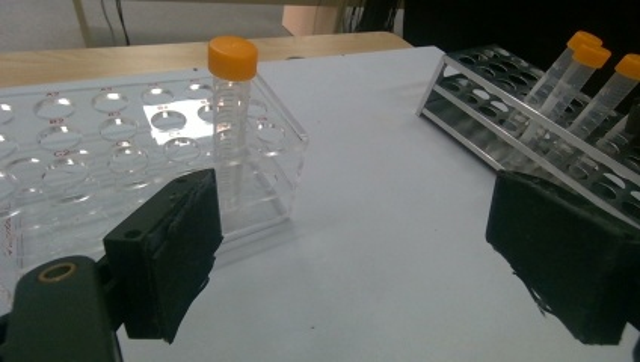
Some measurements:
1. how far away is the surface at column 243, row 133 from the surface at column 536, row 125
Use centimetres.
25.8 cm
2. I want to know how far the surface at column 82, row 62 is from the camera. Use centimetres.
34.4 cm
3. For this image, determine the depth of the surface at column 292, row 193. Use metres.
0.213 m
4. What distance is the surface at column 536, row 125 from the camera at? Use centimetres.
28.3 cm
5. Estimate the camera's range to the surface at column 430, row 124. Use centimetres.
36.5 cm
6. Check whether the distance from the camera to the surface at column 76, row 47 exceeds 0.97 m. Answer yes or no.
yes
